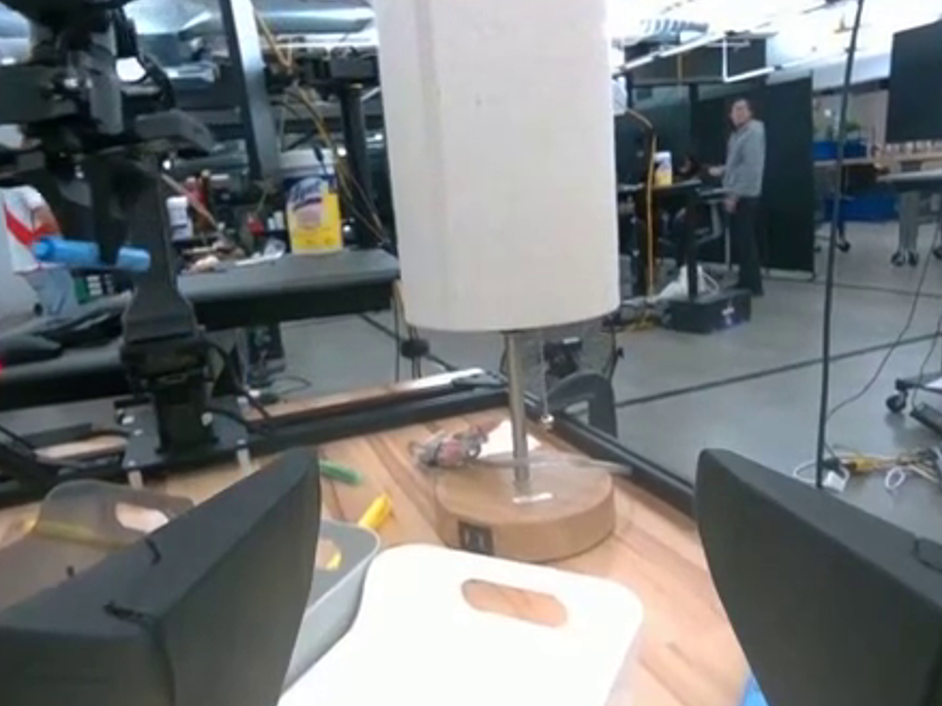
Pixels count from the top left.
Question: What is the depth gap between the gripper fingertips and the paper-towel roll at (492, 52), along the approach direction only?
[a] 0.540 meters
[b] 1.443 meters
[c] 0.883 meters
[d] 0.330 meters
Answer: d

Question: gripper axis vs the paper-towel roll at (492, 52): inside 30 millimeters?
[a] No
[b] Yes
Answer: a

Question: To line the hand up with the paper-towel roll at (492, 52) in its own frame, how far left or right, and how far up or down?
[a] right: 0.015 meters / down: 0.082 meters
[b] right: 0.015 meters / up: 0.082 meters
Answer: b

